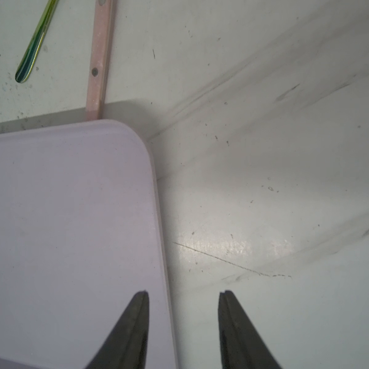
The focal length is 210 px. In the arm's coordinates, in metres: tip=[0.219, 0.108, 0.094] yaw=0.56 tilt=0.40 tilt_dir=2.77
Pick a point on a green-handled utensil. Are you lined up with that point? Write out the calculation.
Green-handled utensil: pixel (34, 48)
Where the gripper would land: (211, 235)
Gap right in the picture ≈ -0.158 m
Gap up in the picture ≈ 0.147 m
Picture right, in the arm's axes = (cos(yaw), sin(yaw)) = (cos(0.56), sin(0.56)) = (0.847, 0.531)
Picture up, in the arm's axes = (-sin(yaw), cos(yaw)) = (-0.531, 0.847)
Move = gap right × picture right + gap up × picture up = -0.158 × (0.847, 0.531) + 0.147 × (-0.531, 0.847) = (-0.212, 0.041) m
Goal = tip + move = (0.219, 0.108) + (-0.212, 0.041) = (0.007, 0.149) m
Distance to move = √((-0.212)² + 0.041²) = 0.216 m
Lined up (within 0.02 m)? 0.216 ≥ 0.02, so no
